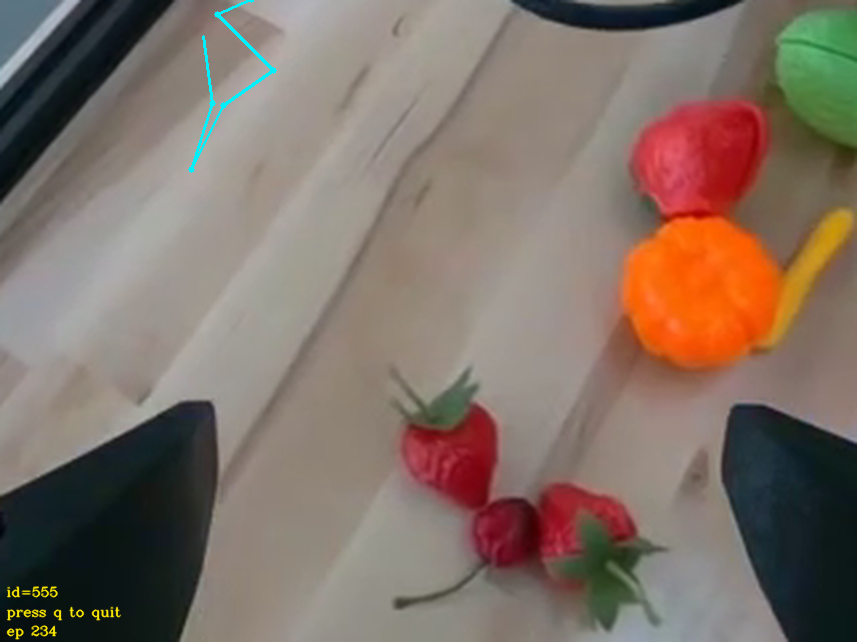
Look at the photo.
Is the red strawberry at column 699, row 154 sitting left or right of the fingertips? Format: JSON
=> {"result": "right"}
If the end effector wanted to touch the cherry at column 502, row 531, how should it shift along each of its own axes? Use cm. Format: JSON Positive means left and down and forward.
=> {"left_cm": -2.3, "down_cm": 11.1, "forward_cm": 13.5}
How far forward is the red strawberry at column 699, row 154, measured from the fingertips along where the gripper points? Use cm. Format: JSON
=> {"result_cm": 20.2}
